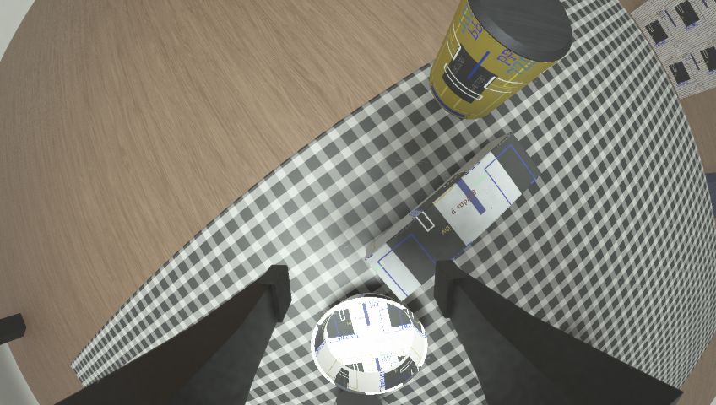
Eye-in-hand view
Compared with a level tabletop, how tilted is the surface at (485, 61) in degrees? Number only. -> 90
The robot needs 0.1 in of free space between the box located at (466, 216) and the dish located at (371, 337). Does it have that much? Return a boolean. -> True
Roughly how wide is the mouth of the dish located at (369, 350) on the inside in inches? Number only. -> 3.4
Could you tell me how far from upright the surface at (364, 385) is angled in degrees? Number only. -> 12
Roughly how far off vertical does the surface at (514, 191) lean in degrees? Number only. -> 90
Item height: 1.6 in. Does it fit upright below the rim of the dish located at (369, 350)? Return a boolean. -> False
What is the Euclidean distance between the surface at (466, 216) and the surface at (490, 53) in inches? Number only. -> 4.2
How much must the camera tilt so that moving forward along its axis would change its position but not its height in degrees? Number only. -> 87
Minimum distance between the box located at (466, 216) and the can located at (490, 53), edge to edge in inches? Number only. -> 0.9
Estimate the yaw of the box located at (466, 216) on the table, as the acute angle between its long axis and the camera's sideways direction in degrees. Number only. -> 40
